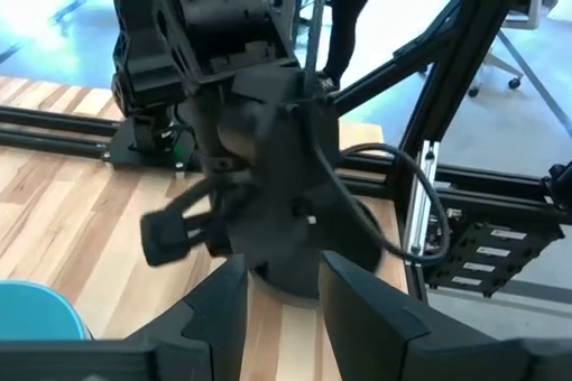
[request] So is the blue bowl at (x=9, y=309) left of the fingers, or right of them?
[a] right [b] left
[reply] b
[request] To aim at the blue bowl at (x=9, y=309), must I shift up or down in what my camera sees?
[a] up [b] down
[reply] b
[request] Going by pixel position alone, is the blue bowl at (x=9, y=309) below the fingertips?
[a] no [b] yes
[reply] b
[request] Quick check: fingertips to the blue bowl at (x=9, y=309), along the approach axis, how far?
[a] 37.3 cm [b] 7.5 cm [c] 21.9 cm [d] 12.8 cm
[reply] d
